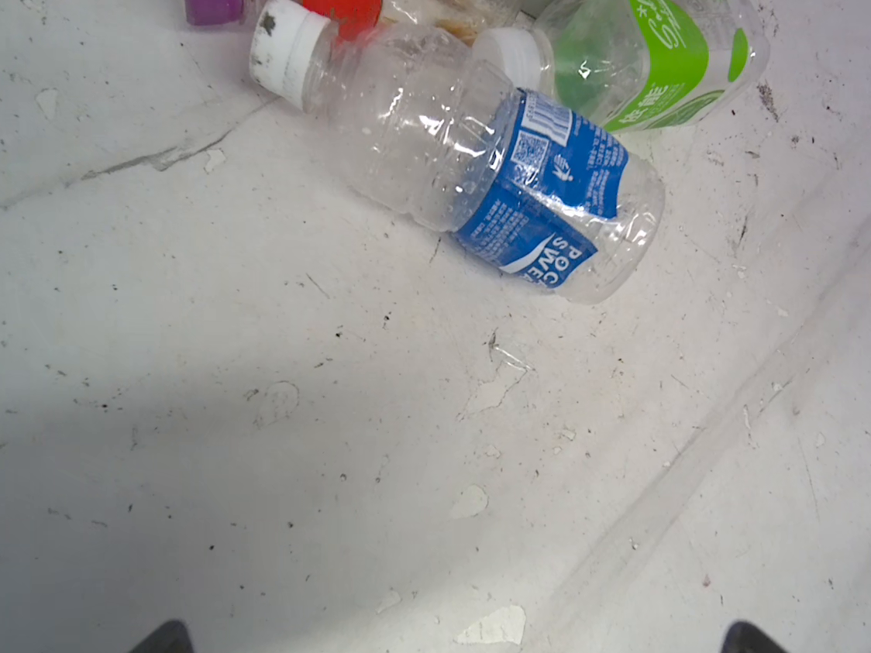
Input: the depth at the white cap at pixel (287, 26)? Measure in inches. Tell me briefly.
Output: The white cap at pixel (287, 26) is at a depth of 7.2 inches.
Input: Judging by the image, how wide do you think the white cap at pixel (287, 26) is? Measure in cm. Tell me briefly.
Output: To fit around the white cap at pixel (287, 26), the fingers should spread 2.1 centimeters.
